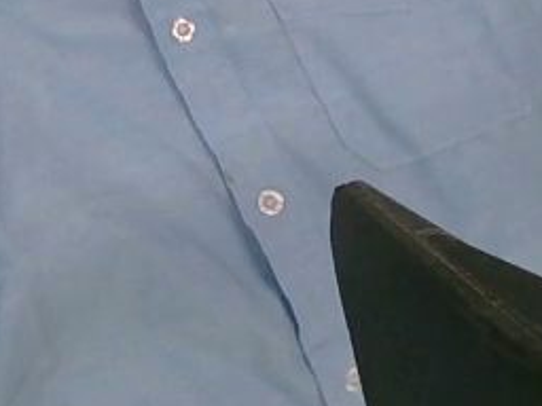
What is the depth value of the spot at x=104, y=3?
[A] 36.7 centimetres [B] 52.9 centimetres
[A] 36.7 centimetres
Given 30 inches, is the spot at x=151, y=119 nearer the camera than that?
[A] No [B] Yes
[B] Yes
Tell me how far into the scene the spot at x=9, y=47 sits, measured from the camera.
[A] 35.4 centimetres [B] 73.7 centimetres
[A] 35.4 centimetres
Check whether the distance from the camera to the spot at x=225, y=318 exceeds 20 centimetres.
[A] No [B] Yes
[B] Yes
